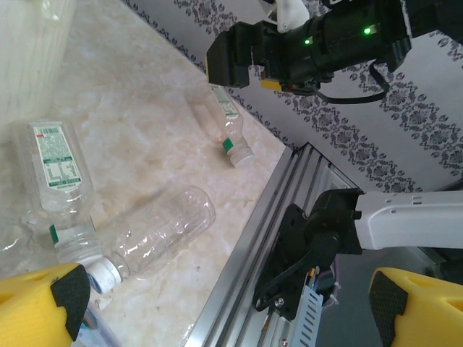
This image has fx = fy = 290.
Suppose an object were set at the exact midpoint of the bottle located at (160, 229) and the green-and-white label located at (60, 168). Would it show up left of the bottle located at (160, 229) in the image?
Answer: yes
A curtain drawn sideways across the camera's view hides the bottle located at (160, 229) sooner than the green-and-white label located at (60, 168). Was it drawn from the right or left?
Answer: right
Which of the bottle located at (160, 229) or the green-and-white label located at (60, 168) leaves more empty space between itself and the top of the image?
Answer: the bottle
